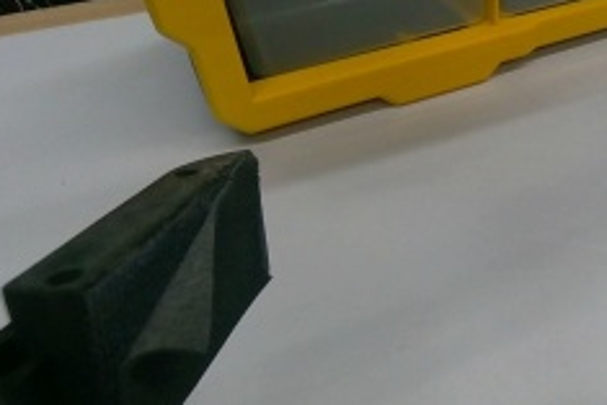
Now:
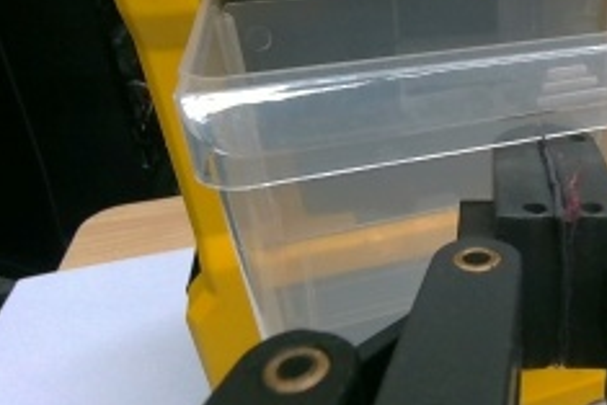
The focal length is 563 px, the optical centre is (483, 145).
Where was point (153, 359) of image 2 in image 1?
[78, 89]
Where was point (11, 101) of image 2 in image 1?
out of view
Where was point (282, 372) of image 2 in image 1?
on the gripper
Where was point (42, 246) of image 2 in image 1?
out of view
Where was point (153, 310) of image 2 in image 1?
[69, 60]
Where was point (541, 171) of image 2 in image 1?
out of view
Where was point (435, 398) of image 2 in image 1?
on the gripper
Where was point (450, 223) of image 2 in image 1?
out of view
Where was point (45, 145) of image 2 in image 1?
out of view
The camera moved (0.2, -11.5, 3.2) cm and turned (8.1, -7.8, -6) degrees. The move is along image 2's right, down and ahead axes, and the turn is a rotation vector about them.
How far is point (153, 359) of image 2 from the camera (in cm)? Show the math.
Same point in image 1: (78, 89)
Lens distortion: small
Without the rotation = (78, 89) rotated by (-8.1, 7.8, 6) degrees = (190, 136)
Parallax in y = 136 - 359 = -223 px
Pixels from centre = 136 - 145 = -9 px
Depth = (focal length × move down - pixels from centre × move ahead) / parallax = (563 × (-11.5) - (-9) × 3.2) / (-223) = (-6474.5 - (-28.8)) / (-223) = -6445.7 / (-223) = 28.9 cm
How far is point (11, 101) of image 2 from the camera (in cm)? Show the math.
Same point in image 1: out of view, so can't triangulate
Depth by eye ≈ 108.5 cm
